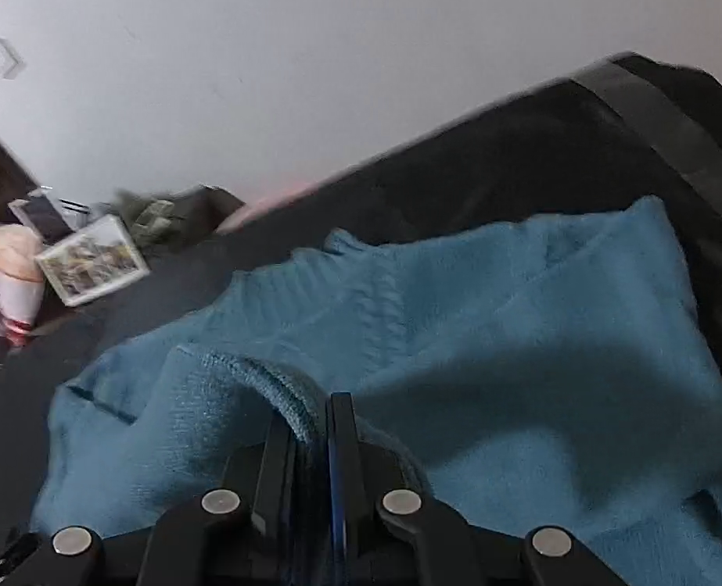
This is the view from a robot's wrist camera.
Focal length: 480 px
Prompt: Say which is nearer to the lens: pixel column 681, row 556 or pixel column 183, row 551.
A. pixel column 681, row 556 B. pixel column 183, row 551
Response: B

Prompt: how far away is pixel column 562, row 377 from the camera in this shot
A. 44.9 cm B. 176.8 cm C. 89.1 cm D. 22.6 cm
Response: D

Prompt: camera to pixel column 105, row 369 distance pls
A. 18.7 cm B. 35.8 cm
Response: B

Prompt: Compute the depth of pixel column 650, row 104 in camera coordinates.
A. 18.1 cm B. 34.7 cm
Response: B

Prompt: What depth does the camera see pixel column 77, row 440 at?
A. 127.2 cm B. 31.9 cm C. 80.2 cm D. 50.6 cm
Response: B

